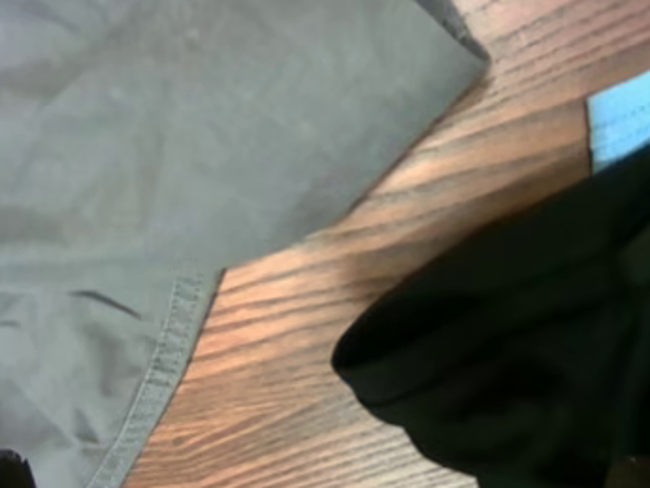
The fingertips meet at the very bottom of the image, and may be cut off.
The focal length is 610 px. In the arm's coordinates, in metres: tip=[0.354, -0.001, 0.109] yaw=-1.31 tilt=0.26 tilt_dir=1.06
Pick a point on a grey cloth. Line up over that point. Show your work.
Grey cloth: at (51, 113)
Where the gripper would land: (381, 292)
Error right in the picture ≈ -0.122 m
Error up in the picture ≈ 0.055 m
Picture right, in the arm's axes = (cos(yaw), sin(yaw)) = (cos(-1.31), sin(-1.31)) = (0.258, -0.966)
Picture up, in the arm's axes = (-sin(yaw), cos(yaw)) = (0.966, 0.258)
Move = error right × picture right + error up × picture up = -0.122 × (0.258, -0.966) + 0.055 × (0.966, 0.258) = (0.022, 0.132) m
Goal = tip + move = (0.354, -0.001) + (0.022, 0.132) = (0.376, 0.131) m
Distance to move = √(0.022² + 0.132²) = 0.134 m
Lined up already (within 0.02 m)? 0.134 ≥ 0.02, so no
